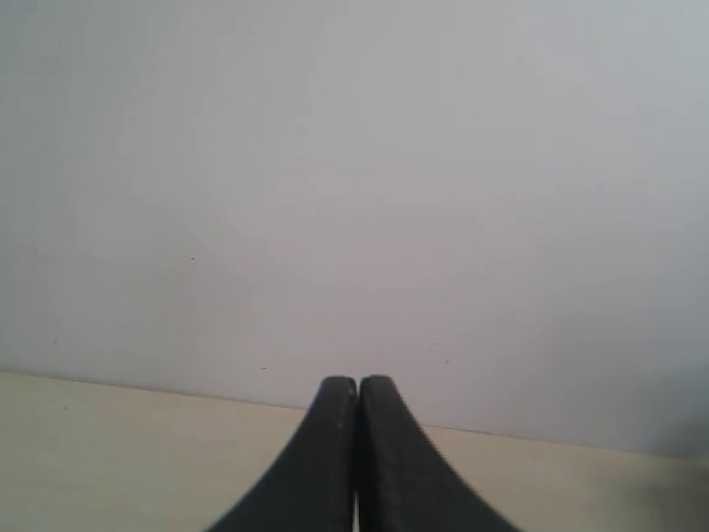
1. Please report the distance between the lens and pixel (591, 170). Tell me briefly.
64.6 centimetres or so.
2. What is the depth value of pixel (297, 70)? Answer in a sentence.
The camera is 63.9 centimetres from pixel (297, 70).
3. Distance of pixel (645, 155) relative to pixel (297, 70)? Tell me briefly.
37.4 centimetres or so.
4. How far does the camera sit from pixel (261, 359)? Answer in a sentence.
The camera is 72.5 centimetres from pixel (261, 359).
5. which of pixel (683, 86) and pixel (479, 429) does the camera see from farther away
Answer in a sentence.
My answer is pixel (479, 429).
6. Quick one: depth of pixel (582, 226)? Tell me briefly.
Close to 66.2 centimetres.
